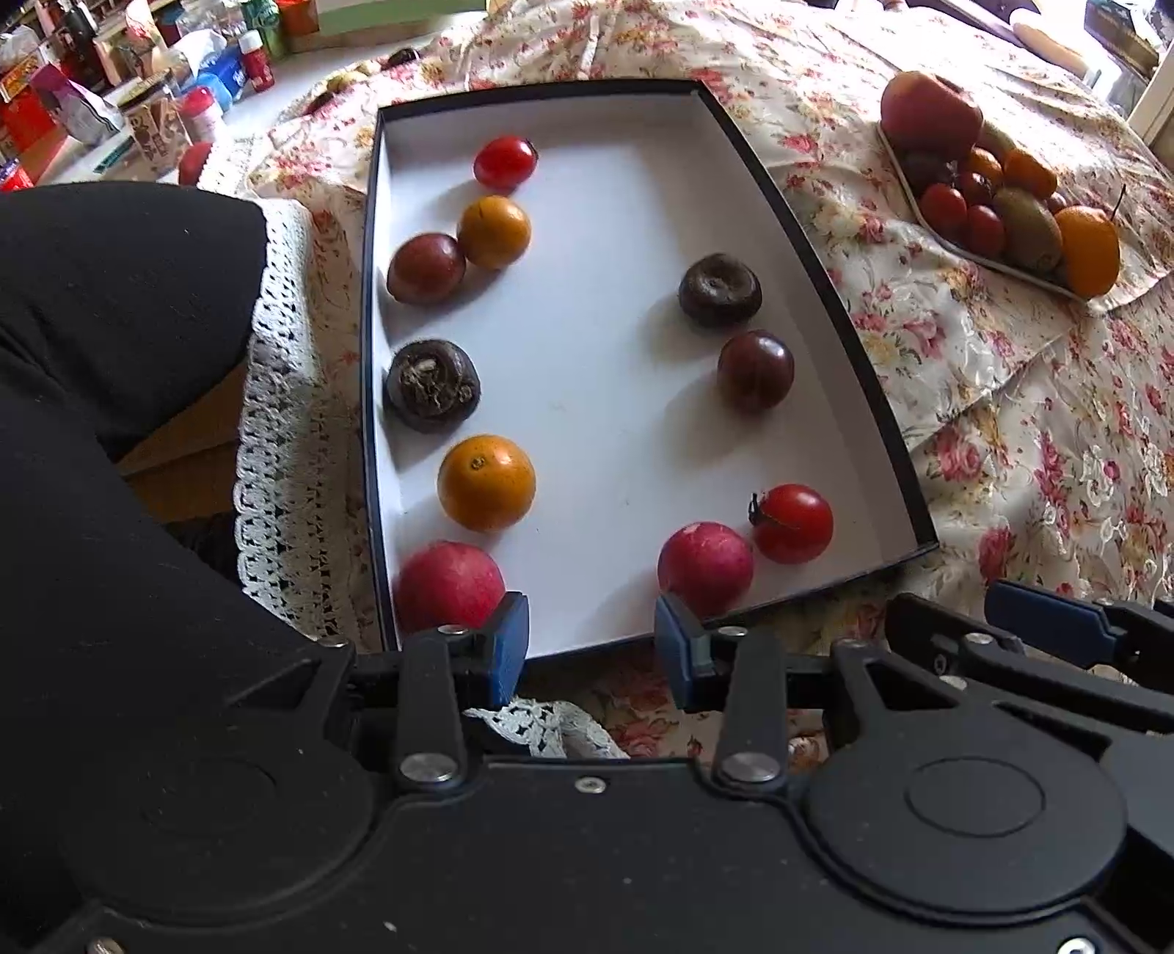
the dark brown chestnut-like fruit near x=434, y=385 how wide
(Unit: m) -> roughly 0.038 meters
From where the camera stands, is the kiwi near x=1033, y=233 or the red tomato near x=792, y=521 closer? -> the red tomato
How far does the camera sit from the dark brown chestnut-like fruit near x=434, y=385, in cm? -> roughly 21.4 centimeters
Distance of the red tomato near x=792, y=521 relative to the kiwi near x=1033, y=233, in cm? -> roughly 27.0 centimeters
